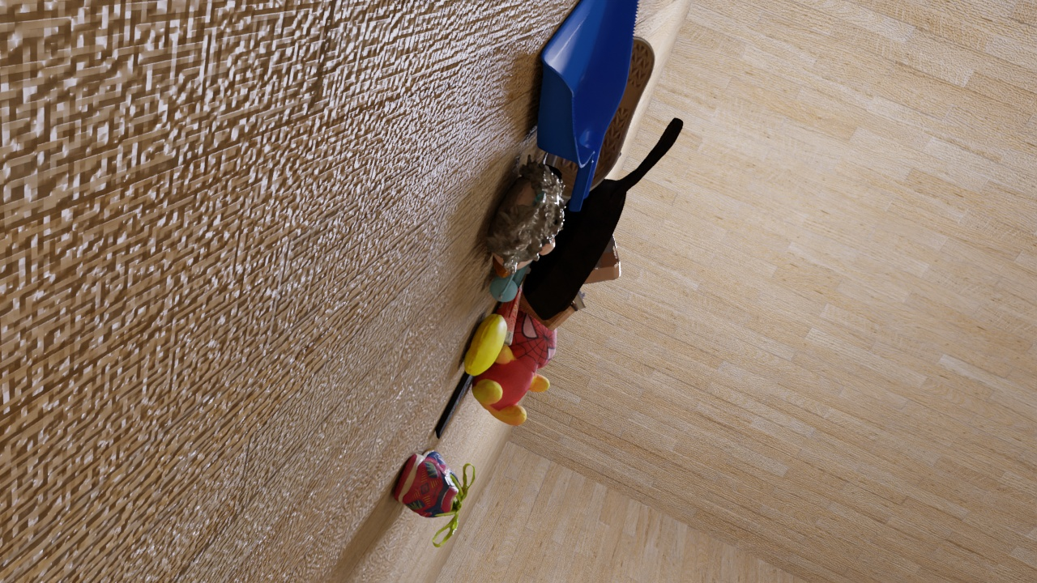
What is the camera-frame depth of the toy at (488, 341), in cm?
105.4
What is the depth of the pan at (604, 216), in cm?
103.0
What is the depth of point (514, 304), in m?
1.150
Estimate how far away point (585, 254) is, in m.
1.185
